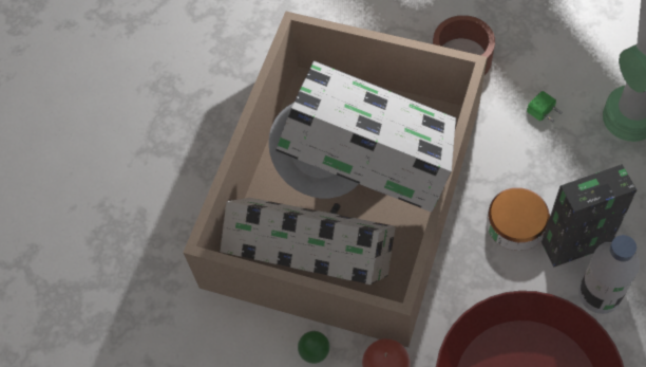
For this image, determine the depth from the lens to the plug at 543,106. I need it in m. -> 1.42
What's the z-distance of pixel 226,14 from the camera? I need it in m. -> 1.57
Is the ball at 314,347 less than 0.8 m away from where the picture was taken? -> no
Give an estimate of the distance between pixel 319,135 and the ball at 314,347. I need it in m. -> 0.28
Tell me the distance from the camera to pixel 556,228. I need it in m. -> 1.26
